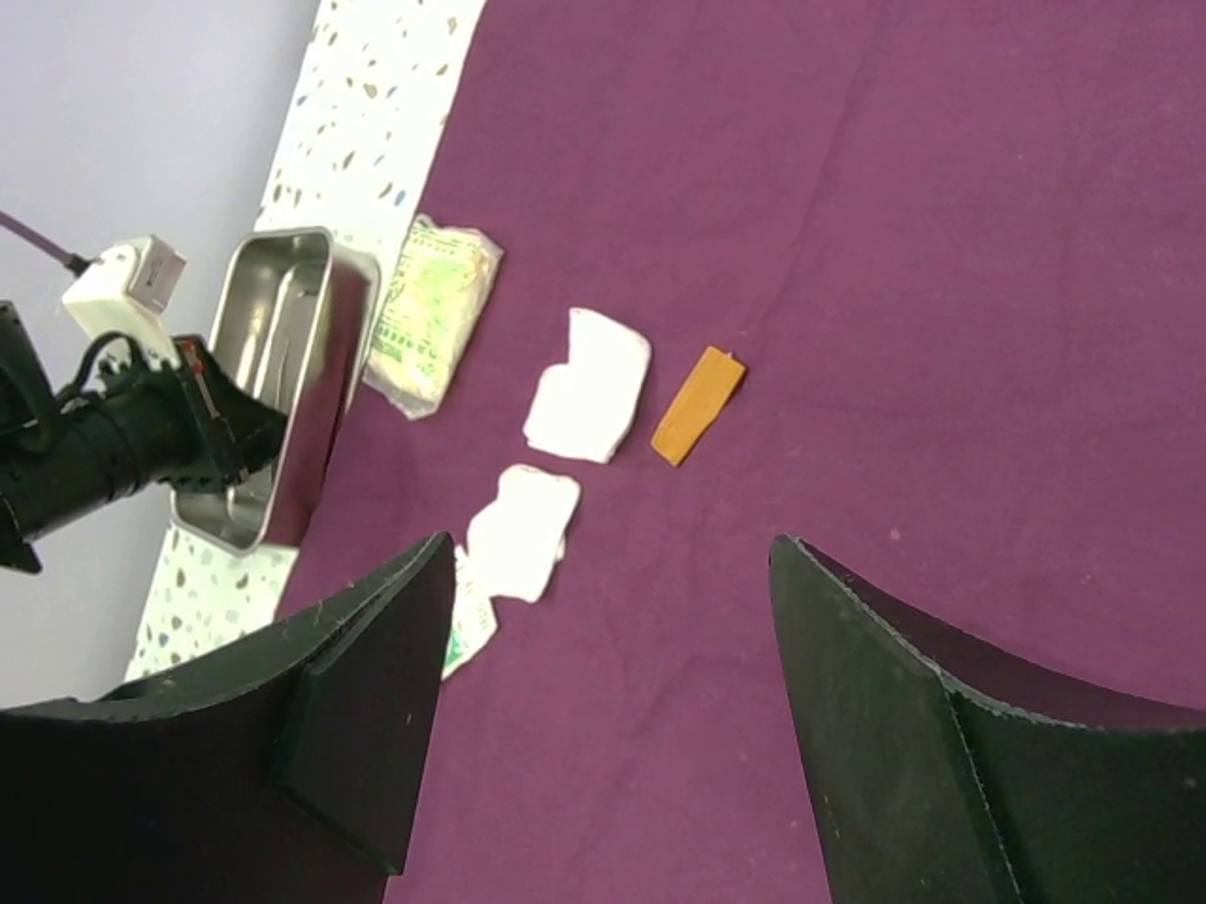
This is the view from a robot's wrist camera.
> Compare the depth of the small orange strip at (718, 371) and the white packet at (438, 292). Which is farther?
white packet
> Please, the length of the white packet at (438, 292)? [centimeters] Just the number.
11.7
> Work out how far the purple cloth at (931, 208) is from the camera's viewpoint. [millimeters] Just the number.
303
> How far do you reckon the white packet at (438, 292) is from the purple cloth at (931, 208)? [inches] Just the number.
11.1
